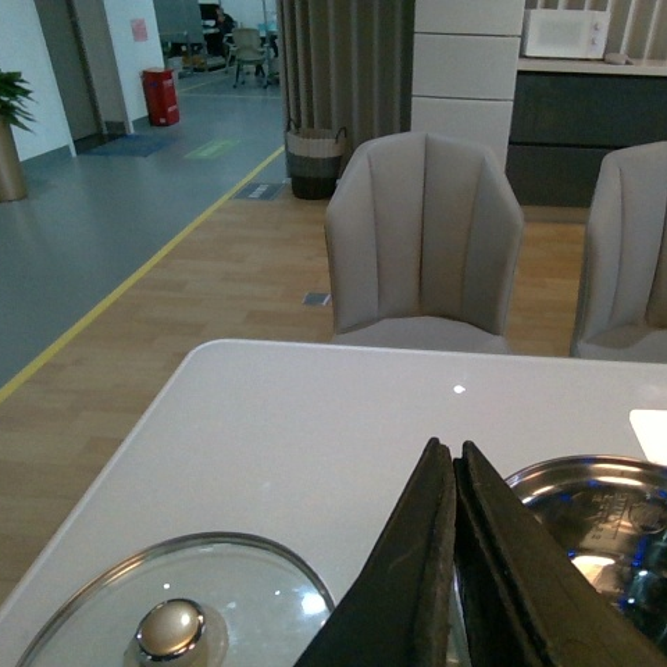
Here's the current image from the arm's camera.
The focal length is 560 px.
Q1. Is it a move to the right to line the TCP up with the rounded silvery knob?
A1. No

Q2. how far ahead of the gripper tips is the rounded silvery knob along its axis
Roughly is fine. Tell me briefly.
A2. 6 inches.

